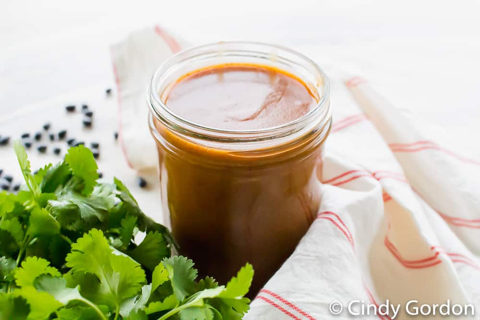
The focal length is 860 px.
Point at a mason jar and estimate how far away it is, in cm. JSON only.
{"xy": [239, 168], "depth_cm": 38.9}
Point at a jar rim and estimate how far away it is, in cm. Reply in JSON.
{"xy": [226, 133], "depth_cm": 37.9}
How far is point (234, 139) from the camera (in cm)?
38.1
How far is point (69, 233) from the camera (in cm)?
39.6
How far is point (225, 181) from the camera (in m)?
0.395
